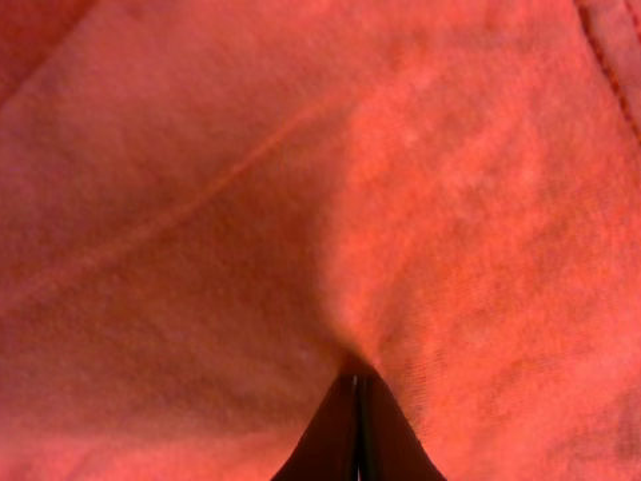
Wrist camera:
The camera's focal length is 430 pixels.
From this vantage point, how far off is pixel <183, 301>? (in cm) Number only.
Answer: 9.2
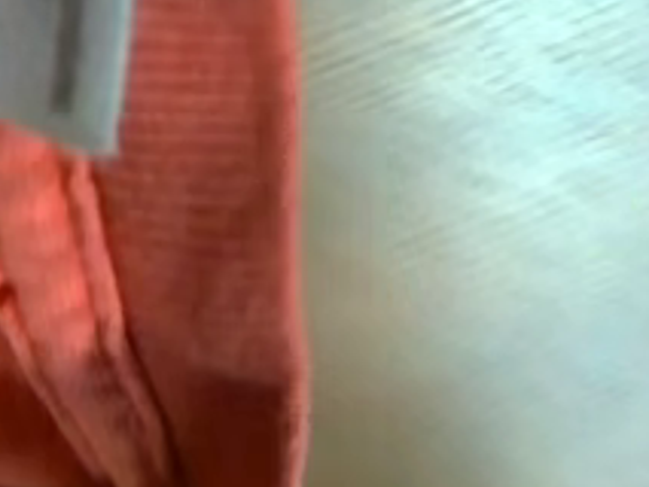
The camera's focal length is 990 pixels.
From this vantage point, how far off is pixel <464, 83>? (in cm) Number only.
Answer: 15.7
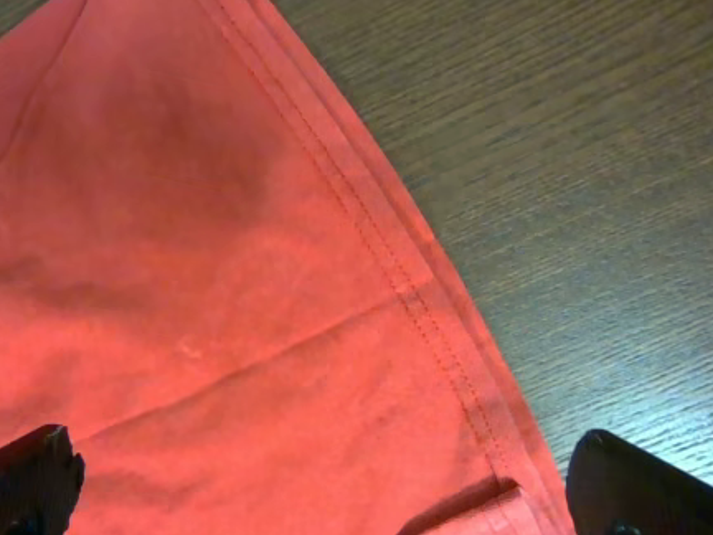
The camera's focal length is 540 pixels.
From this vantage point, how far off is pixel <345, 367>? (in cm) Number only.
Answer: 20.0
